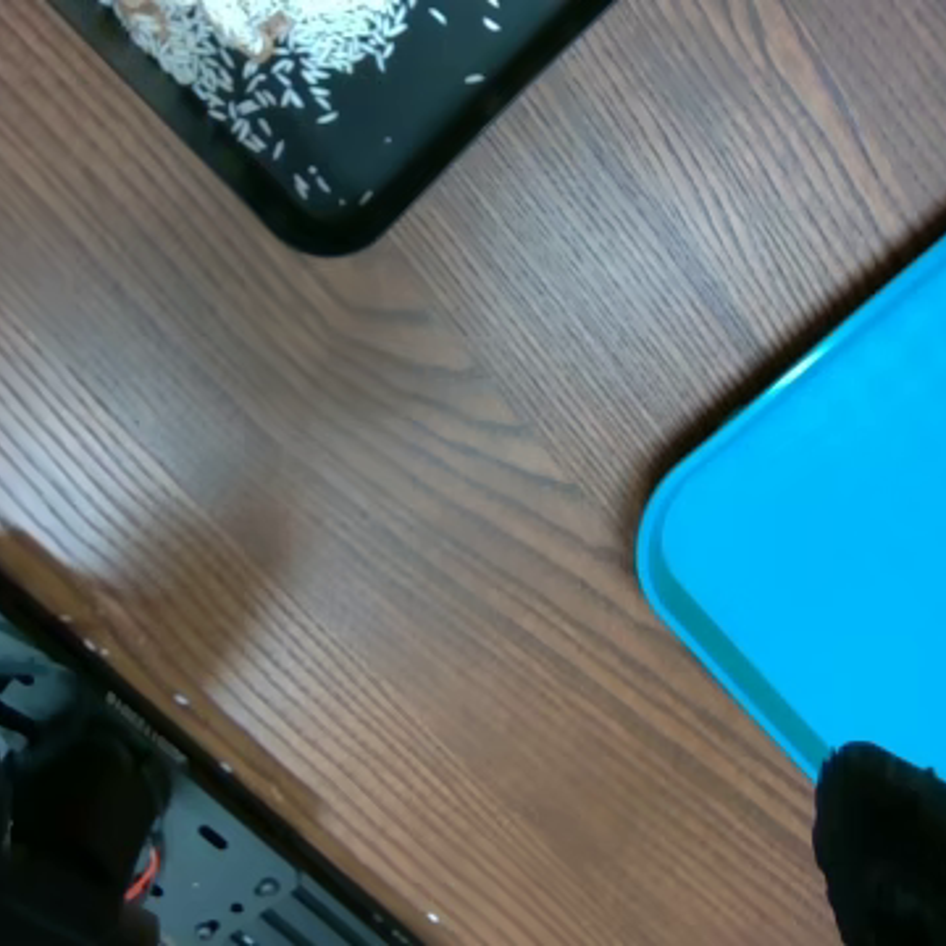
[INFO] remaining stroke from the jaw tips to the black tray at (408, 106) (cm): 25.2
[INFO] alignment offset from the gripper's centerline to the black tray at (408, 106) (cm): left 0.3, then up 5.7
